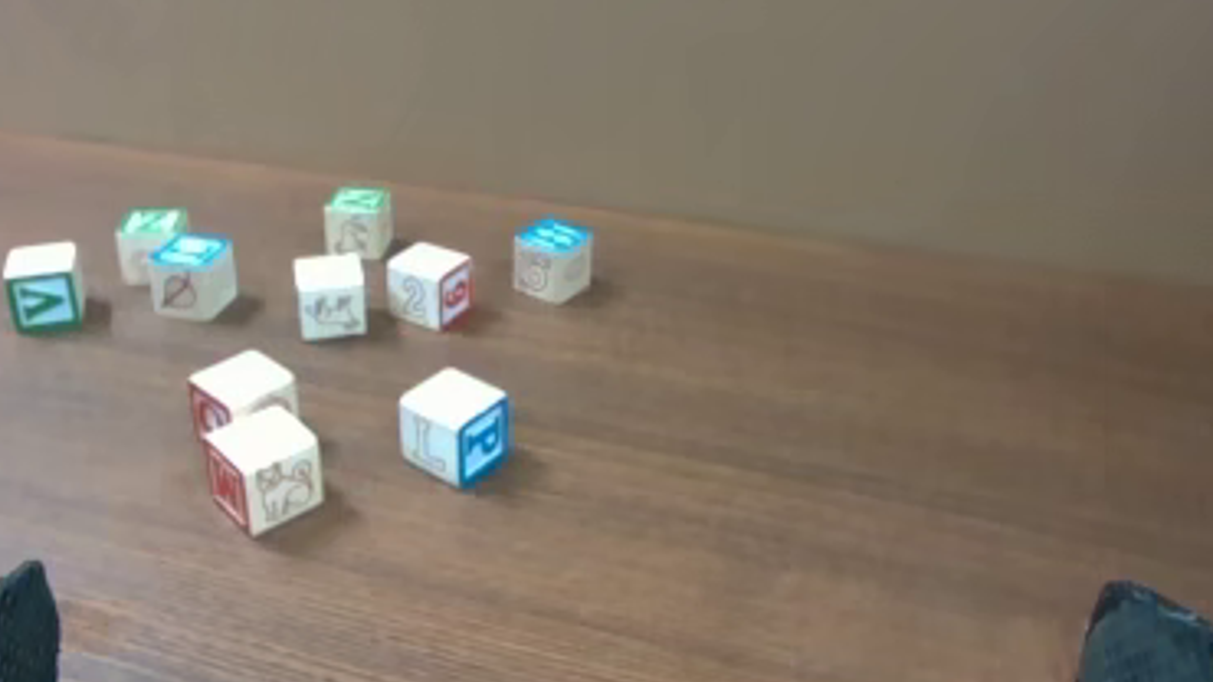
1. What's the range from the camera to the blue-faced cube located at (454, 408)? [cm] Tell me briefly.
Measured from the camera, the blue-faced cube located at (454, 408) is 39.9 centimeters away.
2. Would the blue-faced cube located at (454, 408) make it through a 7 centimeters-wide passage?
Yes.
